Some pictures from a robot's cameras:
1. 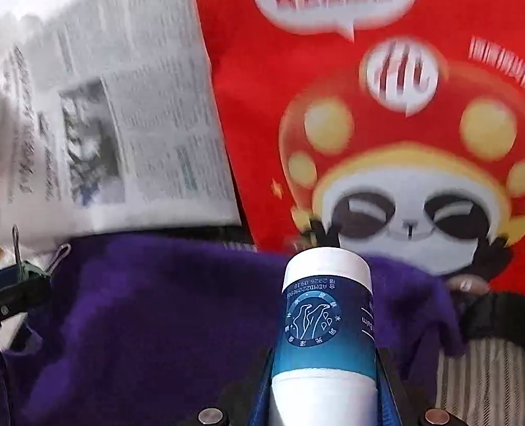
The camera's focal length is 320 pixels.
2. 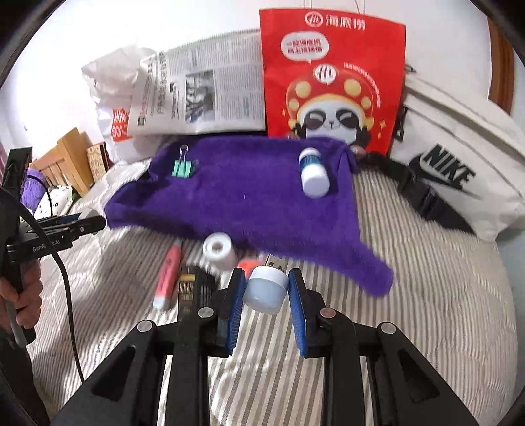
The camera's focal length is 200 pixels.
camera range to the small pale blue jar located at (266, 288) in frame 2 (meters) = 0.104
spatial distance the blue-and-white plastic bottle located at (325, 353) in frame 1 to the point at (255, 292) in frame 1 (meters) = 0.137
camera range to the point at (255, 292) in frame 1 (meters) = 0.218
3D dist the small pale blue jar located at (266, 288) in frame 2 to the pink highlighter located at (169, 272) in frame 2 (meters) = 0.137
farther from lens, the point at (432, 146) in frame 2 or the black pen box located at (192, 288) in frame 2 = point at (432, 146) in frame 2
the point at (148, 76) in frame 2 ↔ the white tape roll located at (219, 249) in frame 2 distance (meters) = 0.390
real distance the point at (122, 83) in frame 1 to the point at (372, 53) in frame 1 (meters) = 0.159
